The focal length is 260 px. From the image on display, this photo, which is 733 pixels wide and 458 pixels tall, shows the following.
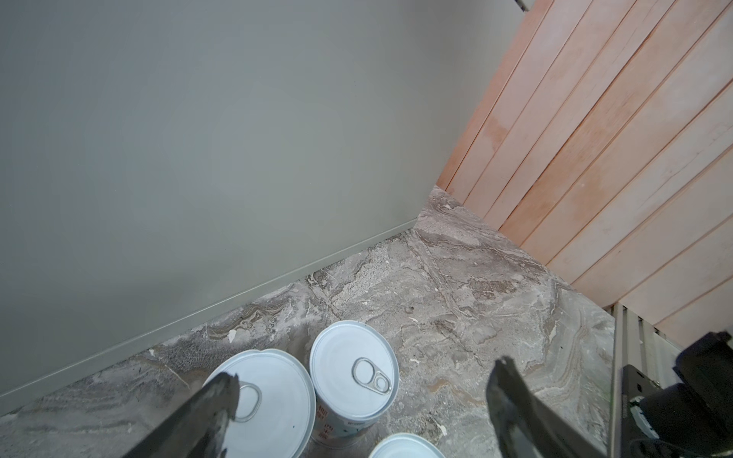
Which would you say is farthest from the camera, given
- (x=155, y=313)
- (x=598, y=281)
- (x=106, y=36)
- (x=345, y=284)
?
(x=598, y=281)

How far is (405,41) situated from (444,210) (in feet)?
1.48

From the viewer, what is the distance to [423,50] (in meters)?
0.24

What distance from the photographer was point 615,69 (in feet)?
1.67

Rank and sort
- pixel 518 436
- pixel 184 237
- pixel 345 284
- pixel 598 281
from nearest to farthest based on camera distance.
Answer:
pixel 518 436
pixel 184 237
pixel 345 284
pixel 598 281

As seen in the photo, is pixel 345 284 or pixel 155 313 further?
pixel 345 284

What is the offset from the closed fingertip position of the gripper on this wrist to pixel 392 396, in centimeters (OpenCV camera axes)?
(2.7, 6.6, 10.6)

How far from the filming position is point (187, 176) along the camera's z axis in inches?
6.34

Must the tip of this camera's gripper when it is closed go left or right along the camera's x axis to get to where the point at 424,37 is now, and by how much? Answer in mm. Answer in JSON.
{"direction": "right", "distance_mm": 59}

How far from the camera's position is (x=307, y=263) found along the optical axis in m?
0.32

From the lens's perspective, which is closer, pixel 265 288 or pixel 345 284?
pixel 265 288

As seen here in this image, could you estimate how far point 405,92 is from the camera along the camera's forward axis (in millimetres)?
256

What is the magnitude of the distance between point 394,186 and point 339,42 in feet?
0.66

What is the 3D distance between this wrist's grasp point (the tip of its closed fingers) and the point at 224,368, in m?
0.13

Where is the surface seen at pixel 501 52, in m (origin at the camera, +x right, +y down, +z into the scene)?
(0.189, -0.227, 0.340)

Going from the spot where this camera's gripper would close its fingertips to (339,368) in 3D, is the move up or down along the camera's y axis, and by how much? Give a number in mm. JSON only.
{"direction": "down", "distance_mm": 47}

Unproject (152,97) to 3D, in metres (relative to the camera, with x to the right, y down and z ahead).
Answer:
(-0.102, -0.064, 0.127)

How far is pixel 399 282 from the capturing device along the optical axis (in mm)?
387

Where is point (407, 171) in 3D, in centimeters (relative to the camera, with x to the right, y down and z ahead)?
(6.7, -8.4, 35.9)

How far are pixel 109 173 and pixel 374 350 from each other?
210mm

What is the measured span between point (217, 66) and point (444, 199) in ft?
2.02

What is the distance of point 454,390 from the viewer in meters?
0.29

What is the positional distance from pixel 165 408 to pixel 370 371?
16.1 centimetres

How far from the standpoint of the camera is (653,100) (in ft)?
1.59

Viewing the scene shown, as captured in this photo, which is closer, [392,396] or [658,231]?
[392,396]

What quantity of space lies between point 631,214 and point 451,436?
0.60m

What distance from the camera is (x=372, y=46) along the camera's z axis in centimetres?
19.6
